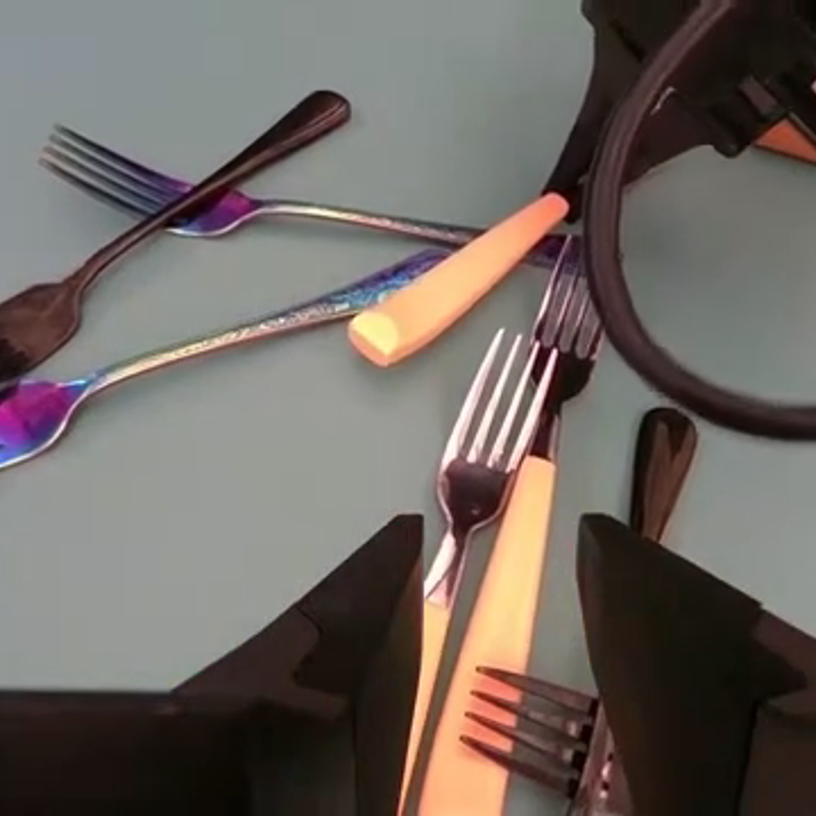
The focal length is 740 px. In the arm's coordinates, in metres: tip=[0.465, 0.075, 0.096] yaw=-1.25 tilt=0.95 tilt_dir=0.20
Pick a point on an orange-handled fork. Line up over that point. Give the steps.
Orange-handled fork: at (456, 279)
Where the gripper would land: (405, 696)
Offset right in the picture ≈ 0.010 m
Offset up in the picture ≈ 0.126 m
Picture right, in the arm's axes = (cos(yaw), sin(yaw)) = (cos(-1.25), sin(-1.25)) = (0.315, -0.949)
Picture up, in the arm's axes = (-sin(yaw), cos(yaw)) = (0.949, 0.315)
Move = offset right * picture right + offset up * picture up = 0.010 * (0.315, -0.949) + 0.126 * (0.949, 0.315) = (0.123, 0.030) m
Goal = tip + move = (0.465, 0.075) + (0.123, 0.030) = (0.588, 0.105) m
Distance to move = sqrt(0.123^2 + 0.030^2) = 0.127 m
Lined up already (within 0.02 m)? 0.127 >= 0.02, so no
